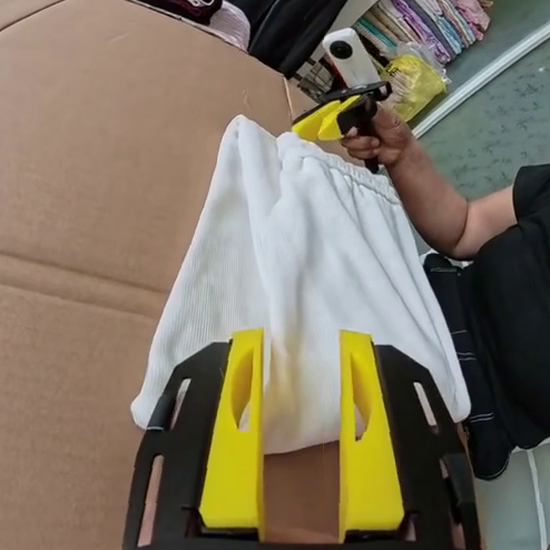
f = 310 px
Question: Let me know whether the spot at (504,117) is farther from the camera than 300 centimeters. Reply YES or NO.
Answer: NO.

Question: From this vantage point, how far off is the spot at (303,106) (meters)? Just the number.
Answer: 0.814

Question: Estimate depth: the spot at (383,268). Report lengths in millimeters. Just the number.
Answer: 391

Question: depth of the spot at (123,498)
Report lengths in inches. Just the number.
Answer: 6.3

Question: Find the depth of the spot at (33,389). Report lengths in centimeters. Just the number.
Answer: 16.7

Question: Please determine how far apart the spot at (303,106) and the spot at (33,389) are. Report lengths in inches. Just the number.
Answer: 34.5

